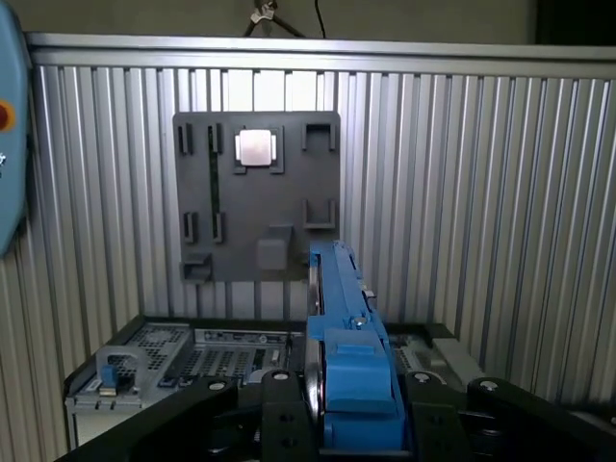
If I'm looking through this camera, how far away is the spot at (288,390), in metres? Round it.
approx. 0.11m
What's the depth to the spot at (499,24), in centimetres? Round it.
approx. 122cm
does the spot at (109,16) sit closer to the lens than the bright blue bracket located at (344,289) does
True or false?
false
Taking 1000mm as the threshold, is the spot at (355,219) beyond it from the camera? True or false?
false
